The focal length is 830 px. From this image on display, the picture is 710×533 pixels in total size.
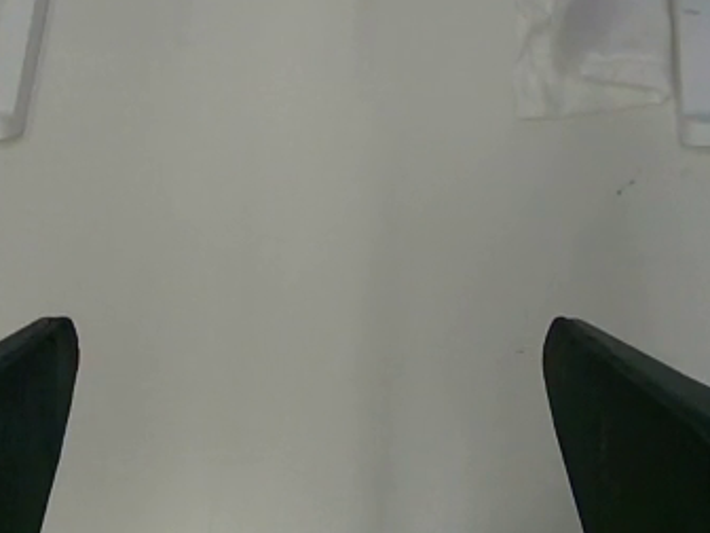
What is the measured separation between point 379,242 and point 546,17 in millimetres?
196

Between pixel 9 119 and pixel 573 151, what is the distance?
1.363 ft

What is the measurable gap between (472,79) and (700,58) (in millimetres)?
147

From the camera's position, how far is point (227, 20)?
63.1 centimetres

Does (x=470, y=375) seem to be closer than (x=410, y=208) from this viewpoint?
Yes

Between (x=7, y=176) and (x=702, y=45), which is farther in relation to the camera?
(x=7, y=176)

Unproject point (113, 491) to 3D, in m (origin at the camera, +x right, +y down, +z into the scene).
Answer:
(-0.156, 0.145, 0.533)

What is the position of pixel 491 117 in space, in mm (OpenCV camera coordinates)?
(93, -102, 567)

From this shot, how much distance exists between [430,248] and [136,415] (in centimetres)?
22.3

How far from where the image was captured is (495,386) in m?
0.512

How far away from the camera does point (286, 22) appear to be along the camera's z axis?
62.1 cm

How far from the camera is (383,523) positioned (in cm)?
49.9

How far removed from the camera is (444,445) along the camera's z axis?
506 millimetres

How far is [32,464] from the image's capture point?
126 millimetres

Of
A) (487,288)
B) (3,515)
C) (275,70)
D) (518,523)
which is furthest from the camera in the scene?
(275,70)

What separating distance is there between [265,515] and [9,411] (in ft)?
1.369

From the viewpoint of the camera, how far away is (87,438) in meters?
0.547

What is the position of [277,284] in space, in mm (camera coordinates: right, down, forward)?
(-52, 12, 556)

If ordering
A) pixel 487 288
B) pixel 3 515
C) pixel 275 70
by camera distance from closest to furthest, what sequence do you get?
pixel 3 515 → pixel 487 288 → pixel 275 70

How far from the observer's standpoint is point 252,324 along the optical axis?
0.551 metres

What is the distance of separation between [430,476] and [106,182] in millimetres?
313

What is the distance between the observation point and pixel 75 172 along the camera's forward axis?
0.613 metres

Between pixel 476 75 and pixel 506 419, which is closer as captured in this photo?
pixel 506 419
